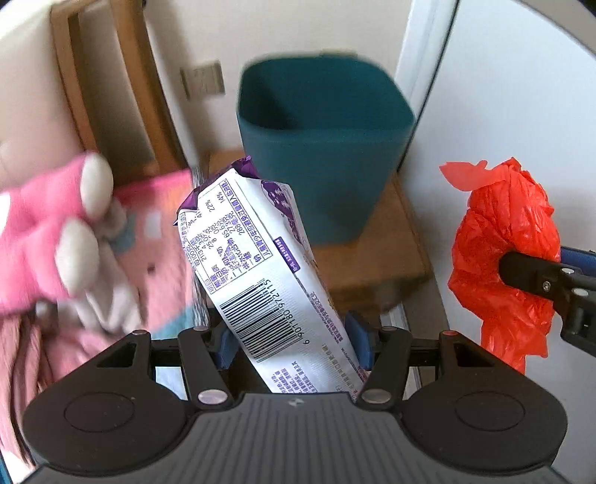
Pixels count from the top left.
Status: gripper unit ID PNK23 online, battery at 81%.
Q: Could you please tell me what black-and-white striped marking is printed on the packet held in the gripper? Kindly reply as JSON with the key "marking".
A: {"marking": "barcode"}
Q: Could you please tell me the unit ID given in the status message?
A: The unit ID is PNK23.
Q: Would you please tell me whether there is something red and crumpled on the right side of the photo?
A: Yes, there is a crumpled red plastic bag on the right.
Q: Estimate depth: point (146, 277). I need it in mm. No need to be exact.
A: 451
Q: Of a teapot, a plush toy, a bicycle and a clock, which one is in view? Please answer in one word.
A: Plush
